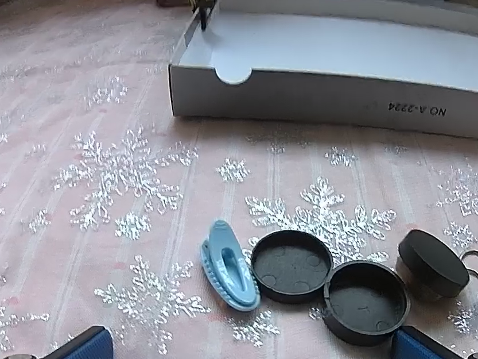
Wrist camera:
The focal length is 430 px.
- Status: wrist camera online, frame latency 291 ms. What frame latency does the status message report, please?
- The reported frame latency is 291 ms.
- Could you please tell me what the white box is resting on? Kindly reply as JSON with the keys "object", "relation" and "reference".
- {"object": "white box", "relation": "on", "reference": "pink cloth with a snowflake pattern"}
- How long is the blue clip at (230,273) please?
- 3.6 cm.
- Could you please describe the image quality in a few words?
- Slightly soft and low resolution.
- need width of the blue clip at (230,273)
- 1.8 cm.
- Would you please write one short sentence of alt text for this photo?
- A light blue ridged plastic item and several round black pieces lie near a white box on a pink snowflake-patterned cloth.
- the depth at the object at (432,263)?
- 15.6 cm.
